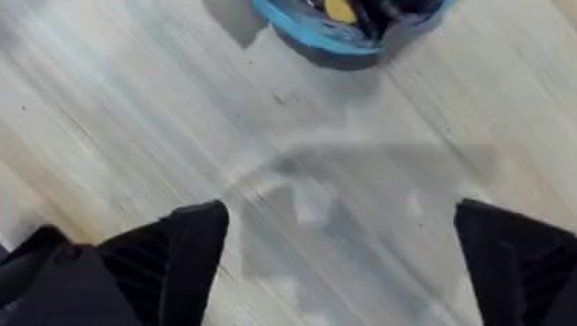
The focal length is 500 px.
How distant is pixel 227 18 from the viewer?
39.6cm

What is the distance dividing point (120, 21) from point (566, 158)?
0.368 m

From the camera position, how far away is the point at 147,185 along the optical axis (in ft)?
1.342

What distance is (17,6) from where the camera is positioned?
0.404m

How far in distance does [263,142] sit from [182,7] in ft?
0.390

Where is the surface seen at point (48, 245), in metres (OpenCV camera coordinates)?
(-0.184, 0.064, 0.407)

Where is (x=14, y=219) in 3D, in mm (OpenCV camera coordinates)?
(-214, 45, 417)

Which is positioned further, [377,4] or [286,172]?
[286,172]

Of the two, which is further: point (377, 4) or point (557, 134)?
point (557, 134)

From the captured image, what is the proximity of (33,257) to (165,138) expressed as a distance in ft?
0.419

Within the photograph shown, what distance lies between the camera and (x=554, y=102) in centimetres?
38.6

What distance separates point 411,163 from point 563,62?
145 millimetres

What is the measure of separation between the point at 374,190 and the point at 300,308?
0.115 m

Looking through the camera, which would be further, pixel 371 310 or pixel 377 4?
pixel 371 310

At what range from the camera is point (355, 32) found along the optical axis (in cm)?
34.7

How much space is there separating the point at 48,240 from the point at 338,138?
0.782ft

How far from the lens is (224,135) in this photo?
403 mm

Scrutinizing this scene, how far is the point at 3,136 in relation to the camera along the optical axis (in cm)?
41.2

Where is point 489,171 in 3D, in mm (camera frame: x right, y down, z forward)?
(163, 7, 393)

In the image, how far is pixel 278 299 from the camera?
1.348ft

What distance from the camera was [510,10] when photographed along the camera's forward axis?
38.2 cm
